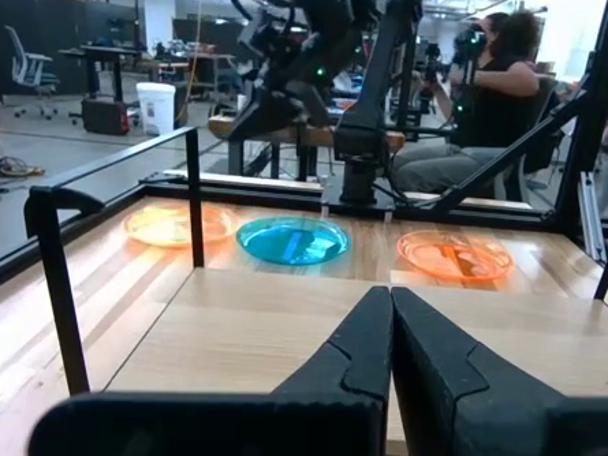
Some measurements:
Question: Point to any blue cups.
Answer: blue cups not visible

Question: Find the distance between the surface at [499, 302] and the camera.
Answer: approximately 41 cm

